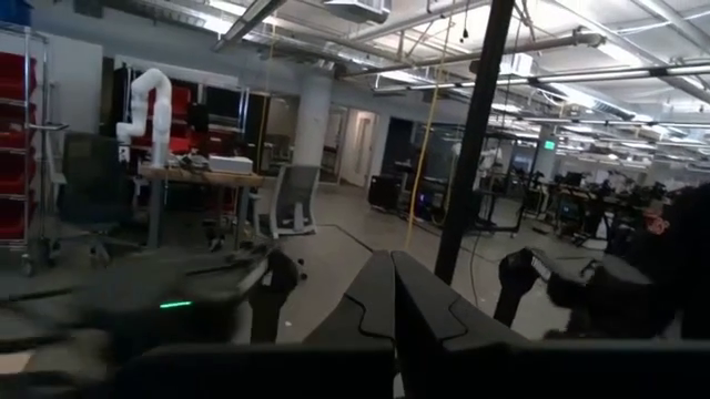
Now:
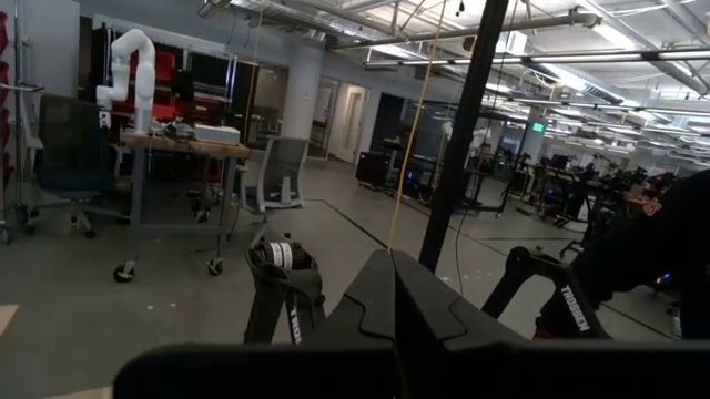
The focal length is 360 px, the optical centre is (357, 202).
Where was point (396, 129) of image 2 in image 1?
[407, 152]
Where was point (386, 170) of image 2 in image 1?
[398, 192]
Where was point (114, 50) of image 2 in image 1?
[134, 89]
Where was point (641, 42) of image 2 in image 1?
[648, 59]
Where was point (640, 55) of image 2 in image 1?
[648, 72]
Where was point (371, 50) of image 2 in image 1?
[378, 76]
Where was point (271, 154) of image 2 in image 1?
[283, 181]
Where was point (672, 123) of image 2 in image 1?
[689, 136]
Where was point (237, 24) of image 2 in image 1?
[249, 58]
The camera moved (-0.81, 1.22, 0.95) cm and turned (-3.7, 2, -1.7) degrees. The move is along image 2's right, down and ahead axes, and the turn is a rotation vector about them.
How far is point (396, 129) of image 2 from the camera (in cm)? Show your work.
In image 1: (407, 152)
Lens distortion: small
With the camera's turn undone = (407, 152) rotated by (3.7, -2, 1.7) degrees = (397, 130)
Shift in x = 397 - 396 = 1 px, too small to triangulate
Depth by eye ≈ 621.8 cm
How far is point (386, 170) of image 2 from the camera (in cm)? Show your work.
In image 1: (398, 192)
Lens distortion: small
With the camera's turn undone = (398, 192) rotated by (3.7, -2, 1.7) degrees = (386, 170)
Shift in x = 386 - 386 = 0 px, too small to triangulate
Depth by eye ≈ 615.9 cm
